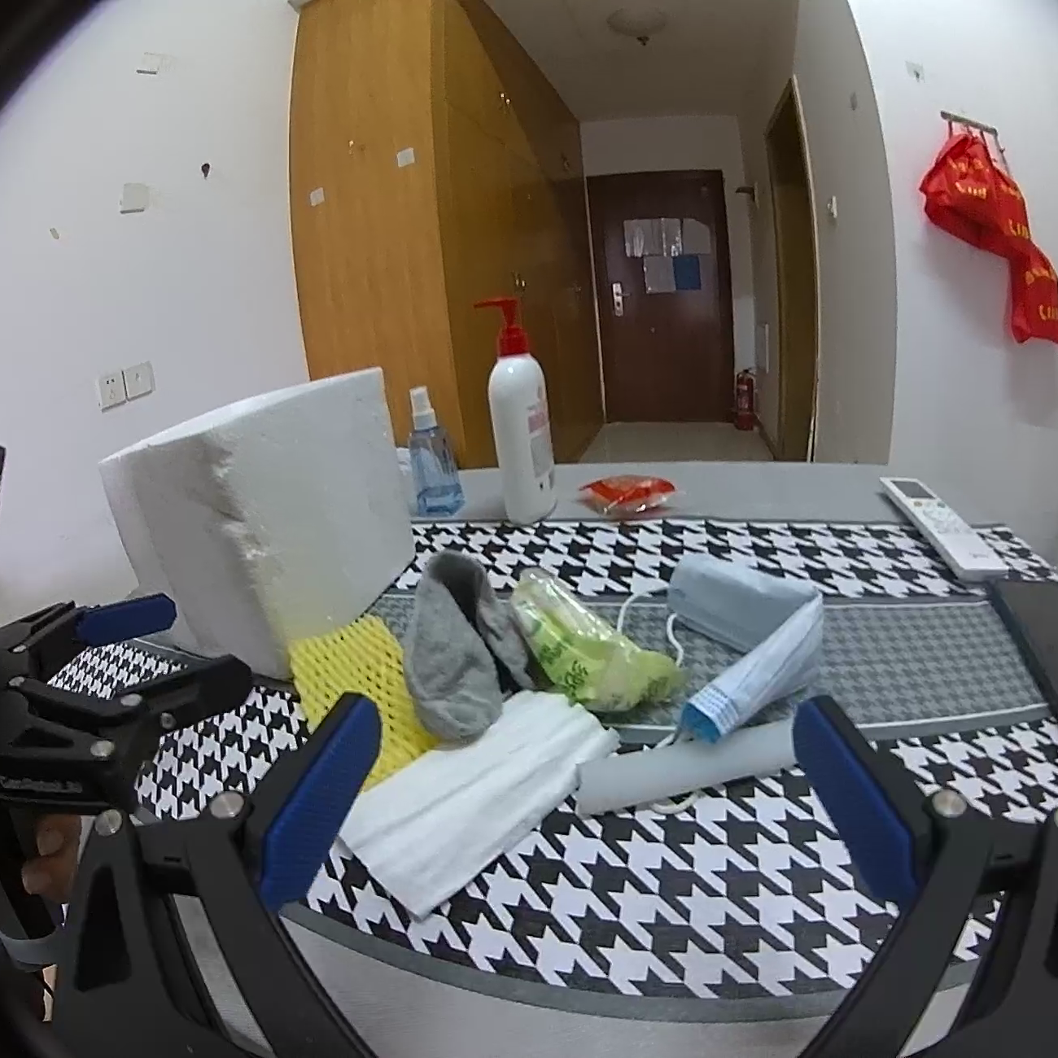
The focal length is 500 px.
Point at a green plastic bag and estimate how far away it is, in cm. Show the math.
Position in the image: (592, 662)
Edges: (512, 601), (653, 701)
Size in pixels = sqrt((653 - 512)^2 + (701 - 601)^2) = 173 px
Real size ≈ 8.3 cm
Depth = focal length * real size / size in pixels = 500 * 8.3 / 173 = 24.0 cm
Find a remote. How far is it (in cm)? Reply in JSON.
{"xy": [962, 548], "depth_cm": 30.1}
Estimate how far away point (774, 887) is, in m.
0.141
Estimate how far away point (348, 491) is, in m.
0.309
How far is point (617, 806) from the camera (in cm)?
18.0
